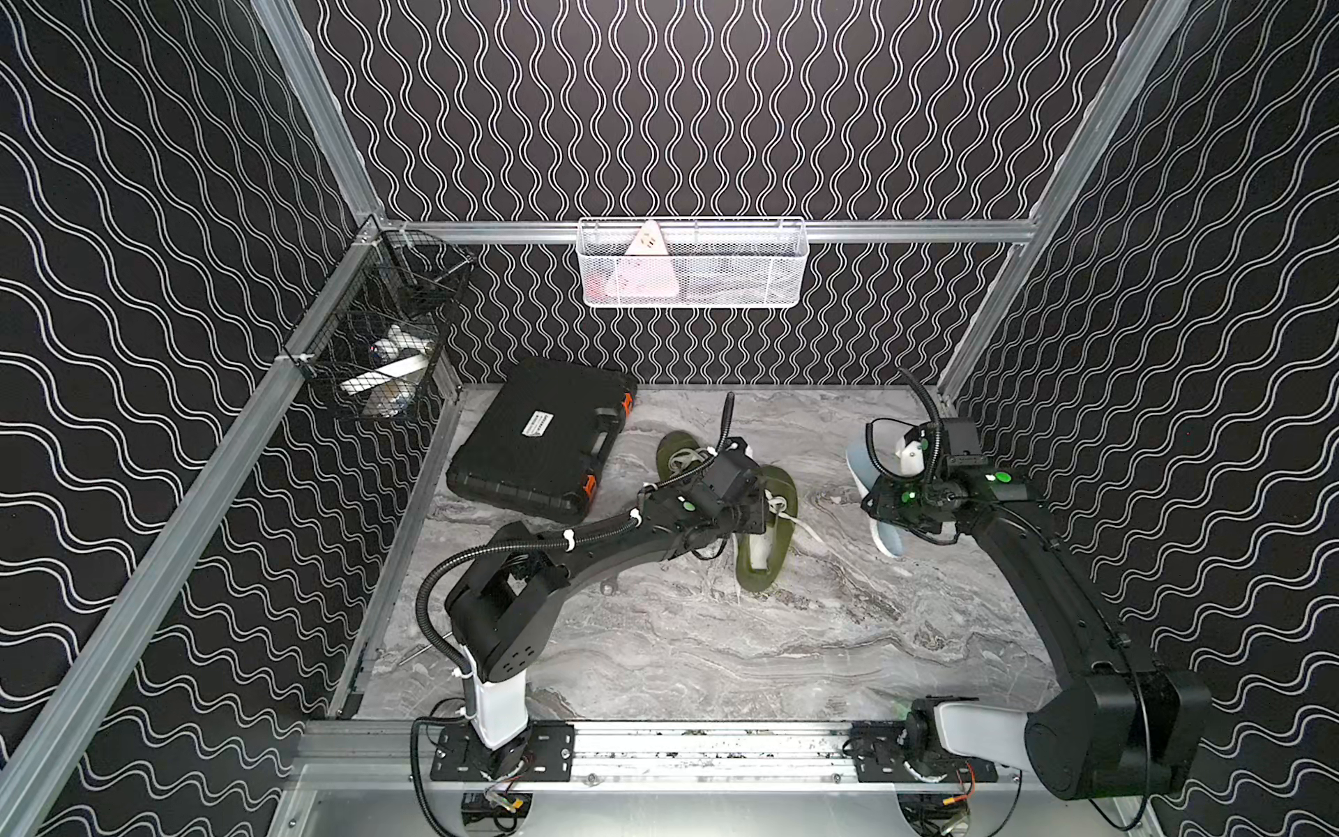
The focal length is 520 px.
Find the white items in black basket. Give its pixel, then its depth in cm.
(399, 362), 76.2 cm
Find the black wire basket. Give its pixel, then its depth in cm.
(374, 341), 85.8 cm
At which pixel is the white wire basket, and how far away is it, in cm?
(728, 271), 96.6 cm
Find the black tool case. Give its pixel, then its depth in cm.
(536, 434), 104.8 cm
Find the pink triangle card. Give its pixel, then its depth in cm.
(645, 268), 91.3 cm
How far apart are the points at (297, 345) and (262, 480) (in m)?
0.193
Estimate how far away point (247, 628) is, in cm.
67.2
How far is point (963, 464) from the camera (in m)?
0.624
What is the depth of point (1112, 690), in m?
0.399
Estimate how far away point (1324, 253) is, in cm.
52.1
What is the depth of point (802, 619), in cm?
89.0
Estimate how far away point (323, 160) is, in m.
0.835
